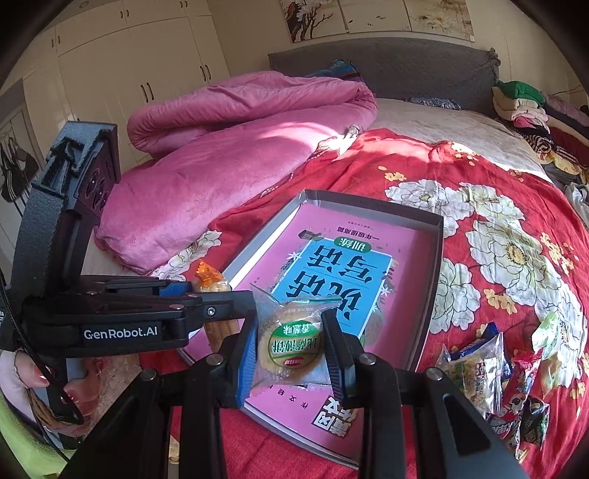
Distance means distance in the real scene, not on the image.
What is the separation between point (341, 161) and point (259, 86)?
0.517 metres

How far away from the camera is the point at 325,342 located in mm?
100

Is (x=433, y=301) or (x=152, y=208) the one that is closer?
(x=433, y=301)

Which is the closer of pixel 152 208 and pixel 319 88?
pixel 152 208

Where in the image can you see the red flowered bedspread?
(497, 206)

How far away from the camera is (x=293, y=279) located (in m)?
0.270

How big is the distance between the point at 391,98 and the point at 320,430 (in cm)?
205.8

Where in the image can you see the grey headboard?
[387, 66]

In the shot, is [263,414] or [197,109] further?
[197,109]

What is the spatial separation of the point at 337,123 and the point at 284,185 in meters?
0.353

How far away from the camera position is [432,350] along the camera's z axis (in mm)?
173

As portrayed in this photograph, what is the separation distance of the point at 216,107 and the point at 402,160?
57.8 cm

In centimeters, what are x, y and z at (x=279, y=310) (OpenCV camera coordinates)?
(-0.6, 2.6, 10.9)

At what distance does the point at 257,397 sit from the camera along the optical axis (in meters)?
0.179

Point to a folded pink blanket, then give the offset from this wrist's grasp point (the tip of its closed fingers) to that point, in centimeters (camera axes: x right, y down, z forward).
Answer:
(236, 136), offset (-14.9, -35.6, 39.5)

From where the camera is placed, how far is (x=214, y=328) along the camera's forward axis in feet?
0.462

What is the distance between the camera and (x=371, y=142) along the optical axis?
523mm

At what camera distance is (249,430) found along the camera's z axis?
0.159 metres

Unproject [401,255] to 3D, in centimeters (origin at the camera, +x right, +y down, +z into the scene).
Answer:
(13.5, -0.3, 25.7)

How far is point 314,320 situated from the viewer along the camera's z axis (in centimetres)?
10.3
